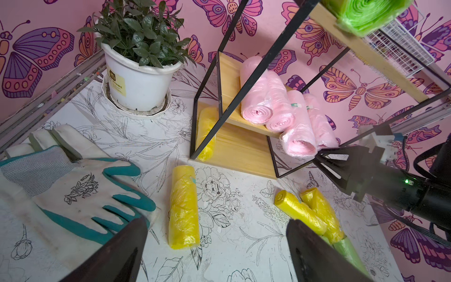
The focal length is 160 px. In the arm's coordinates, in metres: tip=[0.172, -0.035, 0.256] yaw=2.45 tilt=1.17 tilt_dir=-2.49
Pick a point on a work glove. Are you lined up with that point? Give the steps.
Work glove: pixel (80, 190)
Where the gripper would land if lowered vertically: (150, 251)
Offset right in the picture ≈ -0.128 m
Offset up in the picture ≈ 0.072 m
Picture right, in the arm's axes = (cos(yaw), sin(yaw)) = (cos(2.45), sin(2.45)) = (-0.770, 0.638)
Picture up, in the arm's axes = (-sin(yaw), cos(yaw)) = (-0.638, -0.770)
Move = offset right × picture right + offset up × picture up = -0.128 × (-0.770, 0.638) + 0.072 × (-0.638, -0.770) = (0.053, -0.137) m
New position = tip + move = (0.172, -0.035) + (0.053, -0.137) = (0.225, -0.172) m
Distance to move = √(0.053² + (-0.137)²) = 0.147 m
Lined up (within 0.02 m)? 0.147 ≥ 0.02, so no
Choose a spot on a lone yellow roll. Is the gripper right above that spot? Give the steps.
Lone yellow roll: pixel (184, 207)
Where the gripper would land if lowered vertically: (150, 251)
Offset right in the picture ≈ 0.036 m
Offset up in the picture ≈ 0.061 m
Picture right, in the arm's axes = (cos(yaw), sin(yaw)) = (cos(2.45), sin(2.45)) = (-0.770, 0.638)
Picture up, in the arm's axes = (-sin(yaw), cos(yaw)) = (-0.638, -0.770)
Move = offset right × picture right + offset up × picture up = 0.036 × (-0.770, 0.638) + 0.061 × (-0.638, -0.770) = (-0.067, -0.024) m
New position = tip + move = (0.172, -0.035) + (-0.067, -0.024) = (0.105, -0.059) m
Distance to move = √((-0.067)² + (-0.024)²) = 0.071 m
Lined up (within 0.02 m)? 0.071 ≥ 0.02, so no
